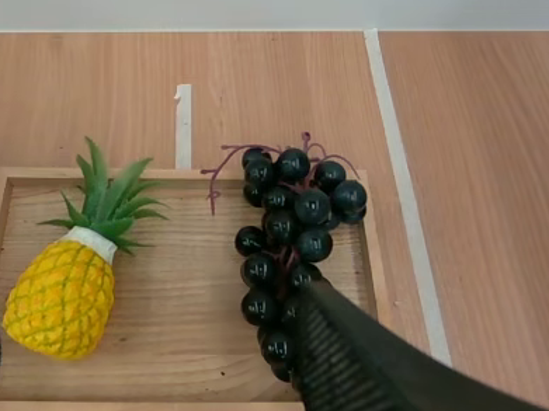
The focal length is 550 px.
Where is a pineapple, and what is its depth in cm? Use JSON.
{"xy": [59, 303], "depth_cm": 29.4}
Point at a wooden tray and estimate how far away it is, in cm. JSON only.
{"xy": [179, 356], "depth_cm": 33.6}
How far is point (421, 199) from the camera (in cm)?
40.0
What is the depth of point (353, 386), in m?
0.084
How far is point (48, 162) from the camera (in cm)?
41.3
